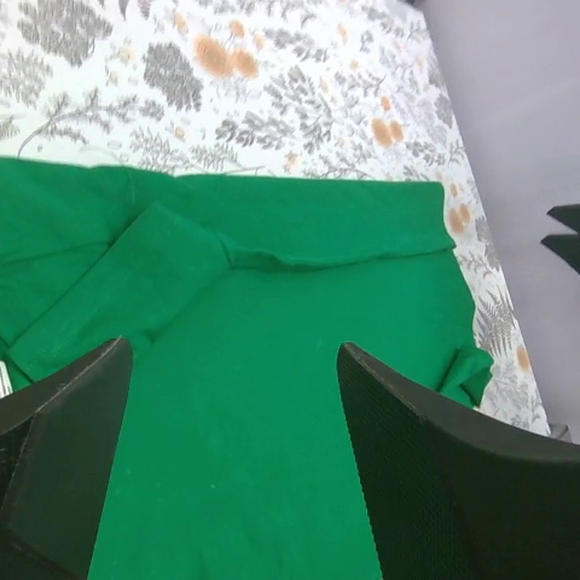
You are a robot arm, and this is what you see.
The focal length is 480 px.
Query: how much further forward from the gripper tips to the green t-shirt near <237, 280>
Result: 17.2 centimeters.
